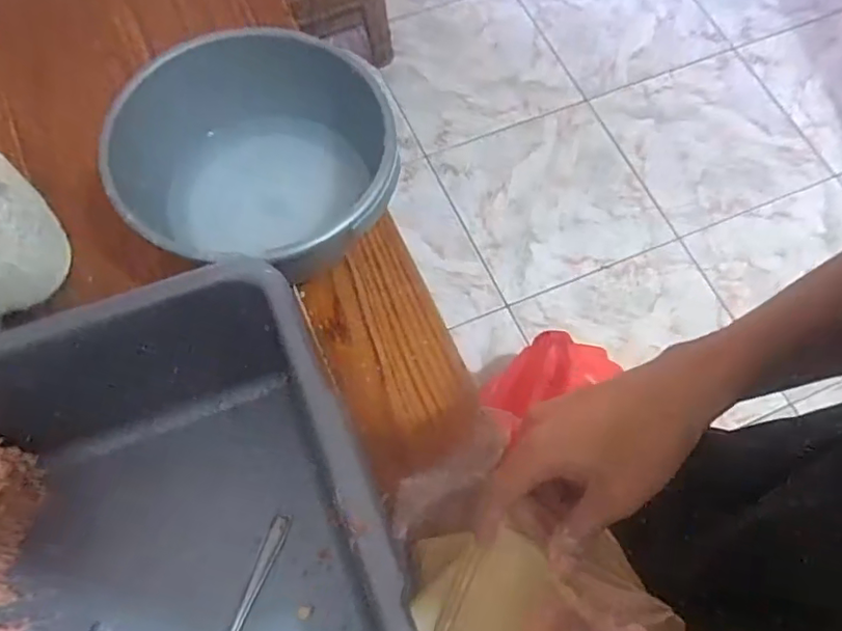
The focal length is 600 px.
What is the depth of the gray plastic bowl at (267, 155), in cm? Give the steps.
Opposite edges: (99, 155), (400, 155)
Physical span ~ 22.4 cm
Span in the image = 400 - 99 = 301 px
Distance = focal length * physical span / span in the image = 600 * 22.4 / 301 = 44.7 cm
